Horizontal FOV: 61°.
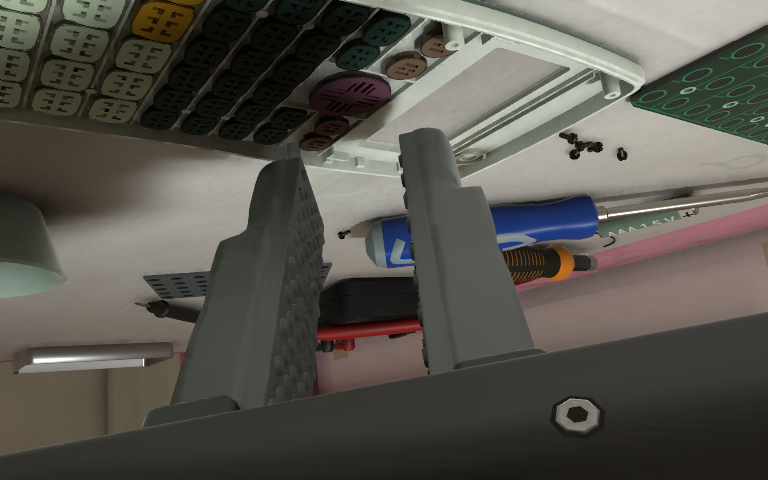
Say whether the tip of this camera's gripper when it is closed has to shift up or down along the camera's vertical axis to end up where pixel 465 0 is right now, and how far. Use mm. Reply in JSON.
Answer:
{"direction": "up", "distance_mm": 32}

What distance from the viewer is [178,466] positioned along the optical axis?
6.4cm

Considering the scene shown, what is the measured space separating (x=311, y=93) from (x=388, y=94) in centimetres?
1.8

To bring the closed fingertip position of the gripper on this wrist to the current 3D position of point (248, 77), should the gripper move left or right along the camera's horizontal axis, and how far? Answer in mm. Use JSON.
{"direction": "left", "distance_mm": 23}

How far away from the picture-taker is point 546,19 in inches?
5.36

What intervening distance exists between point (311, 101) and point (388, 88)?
0.71 inches

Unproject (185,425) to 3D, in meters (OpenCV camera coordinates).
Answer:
(-0.021, 0.020, 0.069)

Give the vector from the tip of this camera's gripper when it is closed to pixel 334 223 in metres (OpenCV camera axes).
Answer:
(-0.015, 0.007, 0.119)

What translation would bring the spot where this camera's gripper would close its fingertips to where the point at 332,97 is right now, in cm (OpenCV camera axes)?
(-0.6, -1.9, -0.2)

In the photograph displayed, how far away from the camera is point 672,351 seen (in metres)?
0.062

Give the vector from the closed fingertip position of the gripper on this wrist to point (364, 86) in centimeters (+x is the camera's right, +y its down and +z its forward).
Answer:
(0.1, -2.1, -0.5)

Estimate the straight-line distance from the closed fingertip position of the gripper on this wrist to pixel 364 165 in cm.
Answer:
4.3

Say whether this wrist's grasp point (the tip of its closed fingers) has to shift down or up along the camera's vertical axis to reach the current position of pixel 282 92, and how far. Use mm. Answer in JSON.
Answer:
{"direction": "up", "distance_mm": 19}

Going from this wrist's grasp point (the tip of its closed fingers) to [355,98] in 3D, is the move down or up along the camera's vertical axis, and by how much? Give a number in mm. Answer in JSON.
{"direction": "up", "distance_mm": 19}

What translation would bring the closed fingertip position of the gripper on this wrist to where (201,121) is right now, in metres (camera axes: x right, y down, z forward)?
(-0.038, -0.014, 0.003)

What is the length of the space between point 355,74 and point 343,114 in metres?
0.019

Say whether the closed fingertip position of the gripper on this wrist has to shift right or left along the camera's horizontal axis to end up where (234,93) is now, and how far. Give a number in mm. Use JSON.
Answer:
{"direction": "left", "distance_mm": 27}

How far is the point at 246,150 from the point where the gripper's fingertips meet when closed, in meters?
0.038

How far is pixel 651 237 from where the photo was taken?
0.374 m

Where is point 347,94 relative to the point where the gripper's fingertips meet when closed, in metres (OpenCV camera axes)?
(-0.003, -0.020, -0.003)
